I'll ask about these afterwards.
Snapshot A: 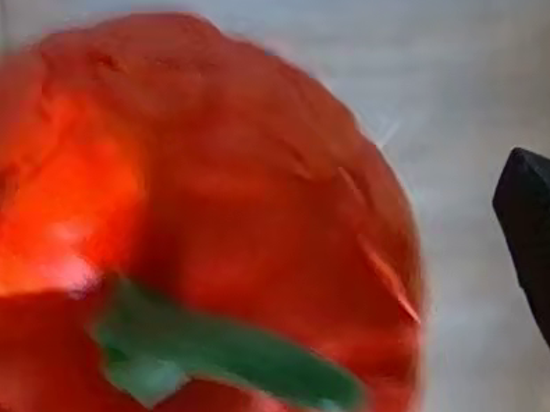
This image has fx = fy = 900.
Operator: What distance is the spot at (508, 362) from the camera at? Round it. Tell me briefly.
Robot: 113 cm or so.
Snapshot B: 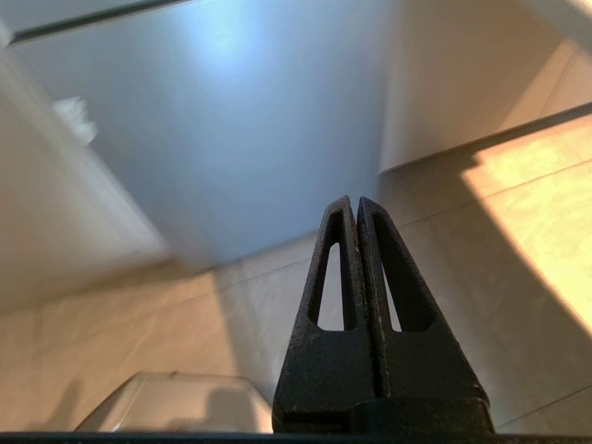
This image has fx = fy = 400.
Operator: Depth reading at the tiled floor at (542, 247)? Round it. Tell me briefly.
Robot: Around 122 cm.
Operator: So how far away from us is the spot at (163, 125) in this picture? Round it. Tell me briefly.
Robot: Looks like 77 cm.
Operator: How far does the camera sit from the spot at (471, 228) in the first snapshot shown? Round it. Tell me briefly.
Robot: Approximately 109 cm.
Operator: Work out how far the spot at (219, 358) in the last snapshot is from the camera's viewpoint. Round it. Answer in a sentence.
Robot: That's 113 cm.
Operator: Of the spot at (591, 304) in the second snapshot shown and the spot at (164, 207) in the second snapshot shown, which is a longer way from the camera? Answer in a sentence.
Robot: The spot at (591, 304) in the second snapshot shown lies farther out.
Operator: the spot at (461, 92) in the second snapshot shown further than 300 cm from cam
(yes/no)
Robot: No.
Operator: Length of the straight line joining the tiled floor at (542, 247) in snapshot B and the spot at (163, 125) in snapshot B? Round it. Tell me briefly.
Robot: Roughly 115 cm.
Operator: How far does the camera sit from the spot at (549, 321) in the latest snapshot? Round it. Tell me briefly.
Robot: Estimated at 111 cm.
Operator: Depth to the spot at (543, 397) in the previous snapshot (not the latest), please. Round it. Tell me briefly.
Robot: Close to 114 cm.
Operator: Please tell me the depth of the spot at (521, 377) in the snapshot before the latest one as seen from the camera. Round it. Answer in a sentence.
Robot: The depth is 113 cm.
